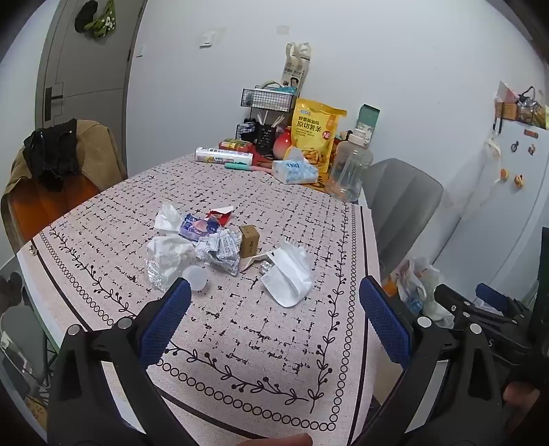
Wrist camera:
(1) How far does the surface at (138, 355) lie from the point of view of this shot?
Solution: 56 millimetres, roughly.
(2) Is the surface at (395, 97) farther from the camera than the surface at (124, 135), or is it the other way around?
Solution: The more distant is the surface at (124, 135).
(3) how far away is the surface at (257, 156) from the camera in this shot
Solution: It's 855 millimetres away.
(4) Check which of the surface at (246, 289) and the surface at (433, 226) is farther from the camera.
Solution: The surface at (433, 226) is the farther one.
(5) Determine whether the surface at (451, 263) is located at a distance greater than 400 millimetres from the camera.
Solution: yes
